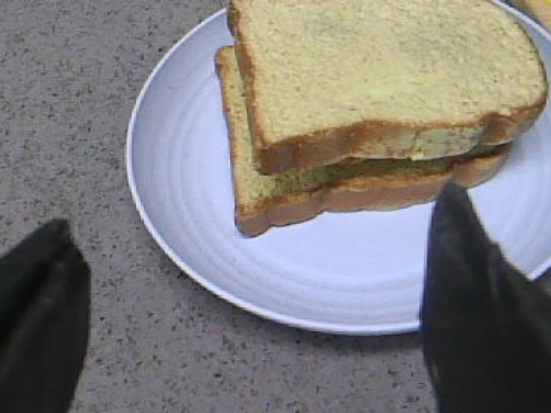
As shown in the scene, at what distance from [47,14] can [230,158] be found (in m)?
0.20

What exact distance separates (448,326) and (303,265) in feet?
0.78

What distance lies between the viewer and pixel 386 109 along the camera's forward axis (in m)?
0.32

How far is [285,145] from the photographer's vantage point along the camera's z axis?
0.31 metres

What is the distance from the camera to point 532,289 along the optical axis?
9.4cm

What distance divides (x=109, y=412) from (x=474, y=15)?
25.0cm

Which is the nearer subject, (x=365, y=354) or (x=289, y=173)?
(x=365, y=354)

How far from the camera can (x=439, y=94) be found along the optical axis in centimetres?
32.7

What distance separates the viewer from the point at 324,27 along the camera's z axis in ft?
1.17

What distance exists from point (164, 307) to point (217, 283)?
39mm

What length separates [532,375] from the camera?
0.09m

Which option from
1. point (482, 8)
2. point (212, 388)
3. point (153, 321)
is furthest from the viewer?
point (482, 8)

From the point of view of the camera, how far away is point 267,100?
32.1 cm

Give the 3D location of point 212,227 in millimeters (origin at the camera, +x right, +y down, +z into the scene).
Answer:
(-30, 10, 356)

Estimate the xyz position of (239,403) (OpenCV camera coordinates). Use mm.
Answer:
(-14, 78, 313)

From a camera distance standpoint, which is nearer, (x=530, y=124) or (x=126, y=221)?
(x=530, y=124)

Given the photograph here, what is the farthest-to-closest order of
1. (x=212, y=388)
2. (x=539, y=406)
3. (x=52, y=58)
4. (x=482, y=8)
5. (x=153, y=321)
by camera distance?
(x=52, y=58), (x=482, y=8), (x=153, y=321), (x=212, y=388), (x=539, y=406)

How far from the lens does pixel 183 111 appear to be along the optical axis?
1.309 feet

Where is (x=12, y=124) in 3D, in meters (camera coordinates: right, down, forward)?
(-0.150, -0.047, 0.423)

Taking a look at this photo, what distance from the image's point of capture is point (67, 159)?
0.40 metres

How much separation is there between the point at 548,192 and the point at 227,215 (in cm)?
15.0

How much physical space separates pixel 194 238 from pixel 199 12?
0.18 metres

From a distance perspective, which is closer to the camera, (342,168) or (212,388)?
(212,388)
